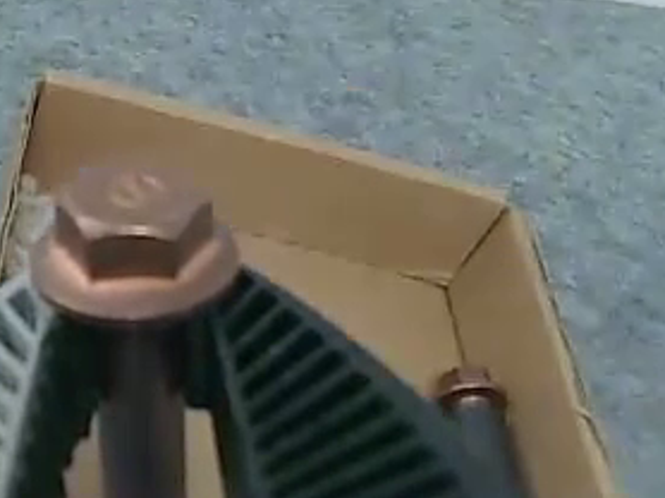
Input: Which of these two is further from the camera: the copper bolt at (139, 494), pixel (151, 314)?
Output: copper bolt at (139, 494)
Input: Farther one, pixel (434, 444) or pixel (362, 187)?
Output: pixel (362, 187)
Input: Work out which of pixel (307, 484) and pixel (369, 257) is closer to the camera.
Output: pixel (307, 484)
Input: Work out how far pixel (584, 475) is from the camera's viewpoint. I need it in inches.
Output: 11.4
